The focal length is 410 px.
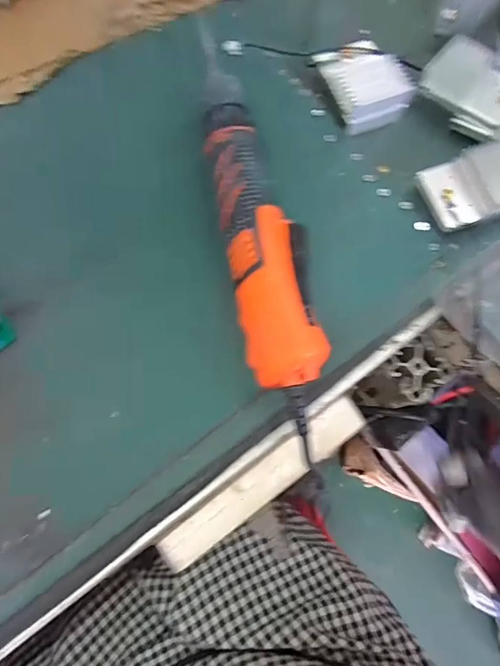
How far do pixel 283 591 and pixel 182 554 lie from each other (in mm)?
153

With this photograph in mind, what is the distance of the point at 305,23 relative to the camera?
1.157ft

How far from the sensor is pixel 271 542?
1.367ft

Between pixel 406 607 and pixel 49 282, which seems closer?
pixel 49 282

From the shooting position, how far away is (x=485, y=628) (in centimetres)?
91.0

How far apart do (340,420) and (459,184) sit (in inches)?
7.54

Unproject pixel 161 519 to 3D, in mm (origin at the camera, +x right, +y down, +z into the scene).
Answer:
(-56, 117, 259)

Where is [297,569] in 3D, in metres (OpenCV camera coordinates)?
(0.047, 0.233, 0.405)

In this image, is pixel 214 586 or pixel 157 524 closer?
pixel 157 524

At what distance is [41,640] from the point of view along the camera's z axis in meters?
0.46

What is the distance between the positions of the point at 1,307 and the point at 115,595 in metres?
0.34

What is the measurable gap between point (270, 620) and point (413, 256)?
337 millimetres

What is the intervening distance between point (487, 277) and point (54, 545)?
0.34m

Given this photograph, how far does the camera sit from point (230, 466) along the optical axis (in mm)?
271

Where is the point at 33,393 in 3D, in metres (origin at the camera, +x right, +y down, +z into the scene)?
(-0.143, 0.040, 0.272)

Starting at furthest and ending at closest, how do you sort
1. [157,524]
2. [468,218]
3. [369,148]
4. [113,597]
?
[113,597] → [369,148] → [468,218] → [157,524]

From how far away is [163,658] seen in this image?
1.346 feet

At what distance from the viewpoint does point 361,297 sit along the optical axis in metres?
0.29

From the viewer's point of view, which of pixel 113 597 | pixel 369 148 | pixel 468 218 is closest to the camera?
pixel 468 218

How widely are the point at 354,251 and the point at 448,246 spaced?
6.9 cm

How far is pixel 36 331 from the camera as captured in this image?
281 mm

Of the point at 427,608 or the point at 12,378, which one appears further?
the point at 427,608

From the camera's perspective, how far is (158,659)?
411 millimetres
